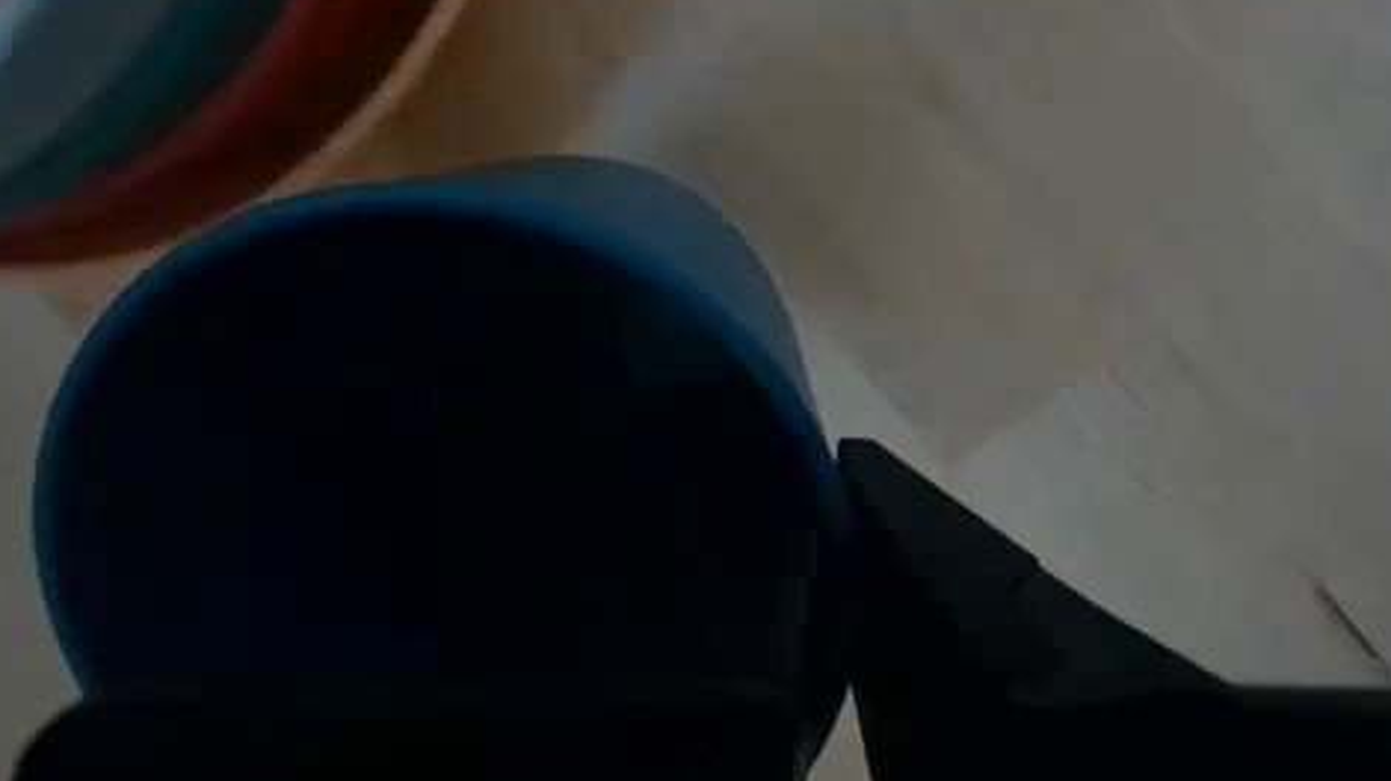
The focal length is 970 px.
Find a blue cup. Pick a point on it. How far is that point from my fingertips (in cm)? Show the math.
Where the fingertips would meet: pixel (821, 472), depth ≈ 10.9 cm
Blue cup: pixel (436, 462), depth ≈ 14.8 cm
Ahead = object depth − fingertip depth = 14.8 − 10.9 = 3.9 cm
Right of the fingertips ≈ -5.5 cm
Down from the fingertips ≈ 0.5 cm
Total distance = √(ahead² + right² + down²) = √(3.9² + (-5.5)² + 0.5²) = 6.8 cm
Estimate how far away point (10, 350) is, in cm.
21.7
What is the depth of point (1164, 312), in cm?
18.8
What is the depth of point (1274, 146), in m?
0.180
